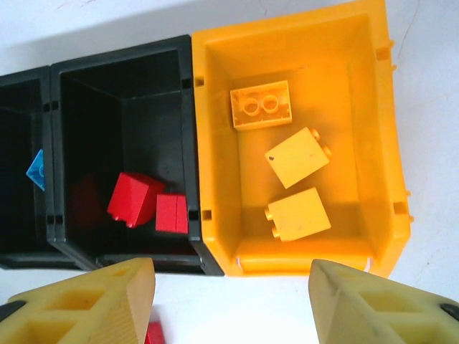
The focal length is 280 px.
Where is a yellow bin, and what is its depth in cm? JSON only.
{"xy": [330, 51], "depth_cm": 20.8}
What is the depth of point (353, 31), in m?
0.180
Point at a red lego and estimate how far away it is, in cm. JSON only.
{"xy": [133, 202], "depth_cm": 25.0}
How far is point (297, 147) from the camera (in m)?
0.213
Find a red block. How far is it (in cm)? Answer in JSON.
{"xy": [155, 326], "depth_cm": 27.1}
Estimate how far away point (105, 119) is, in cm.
26.8
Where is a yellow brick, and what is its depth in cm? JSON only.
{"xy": [298, 215], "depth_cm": 21.2}
